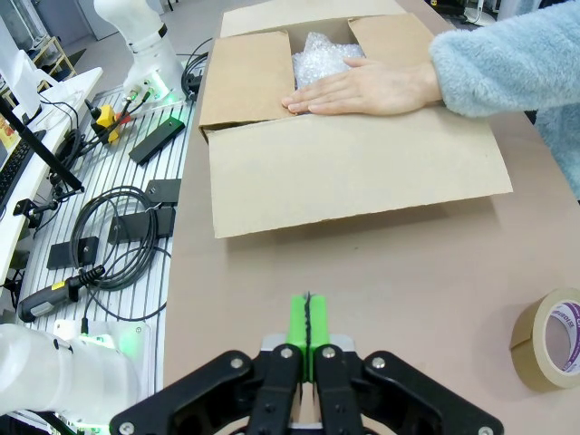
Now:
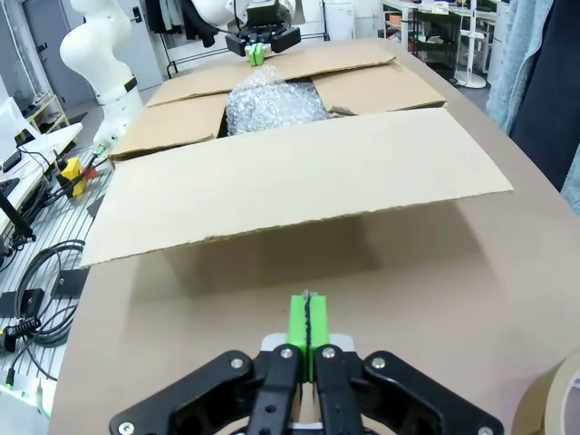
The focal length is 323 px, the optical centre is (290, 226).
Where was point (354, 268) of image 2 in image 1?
[404, 216]
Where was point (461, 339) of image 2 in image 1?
[479, 272]
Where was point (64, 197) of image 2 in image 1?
[100, 143]
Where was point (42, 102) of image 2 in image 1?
[41, 46]
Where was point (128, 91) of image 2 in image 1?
[161, 37]
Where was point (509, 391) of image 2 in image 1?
[510, 312]
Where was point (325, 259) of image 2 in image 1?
hidden
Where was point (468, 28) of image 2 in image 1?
out of view
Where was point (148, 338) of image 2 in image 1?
[249, 274]
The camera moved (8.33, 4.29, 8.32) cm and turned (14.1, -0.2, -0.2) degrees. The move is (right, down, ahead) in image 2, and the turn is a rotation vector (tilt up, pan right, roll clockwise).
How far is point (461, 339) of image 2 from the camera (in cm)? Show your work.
In image 1: (479, 272)
Lens distortion: too large to triangulate
Depth by eye ≈ 22.4 cm
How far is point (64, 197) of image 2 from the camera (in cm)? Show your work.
In image 1: (100, 143)
Lens distortion: too large to triangulate
Depth by eye ≈ 74.5 cm
